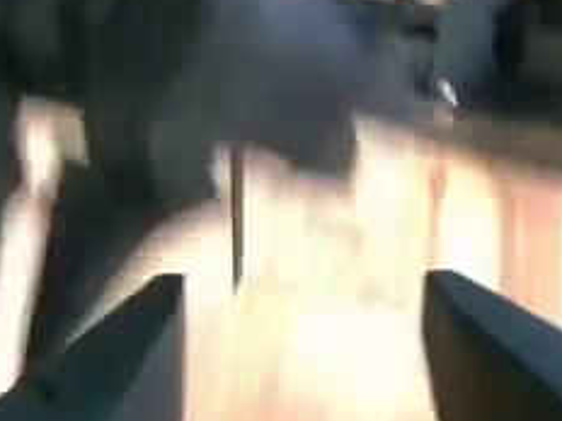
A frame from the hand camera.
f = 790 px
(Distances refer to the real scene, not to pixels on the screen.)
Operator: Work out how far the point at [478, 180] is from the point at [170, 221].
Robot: 315 millimeters.
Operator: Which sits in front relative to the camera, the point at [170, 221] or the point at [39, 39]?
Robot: The point at [39, 39].
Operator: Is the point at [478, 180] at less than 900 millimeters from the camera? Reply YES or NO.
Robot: YES.
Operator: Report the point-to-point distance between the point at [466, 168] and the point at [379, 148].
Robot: 54 millimeters.
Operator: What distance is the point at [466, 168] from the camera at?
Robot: 489 millimeters.
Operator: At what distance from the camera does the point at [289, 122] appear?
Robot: 149 millimeters.
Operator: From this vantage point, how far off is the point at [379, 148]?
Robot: 496 millimeters.
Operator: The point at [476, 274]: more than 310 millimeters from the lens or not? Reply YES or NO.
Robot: YES.
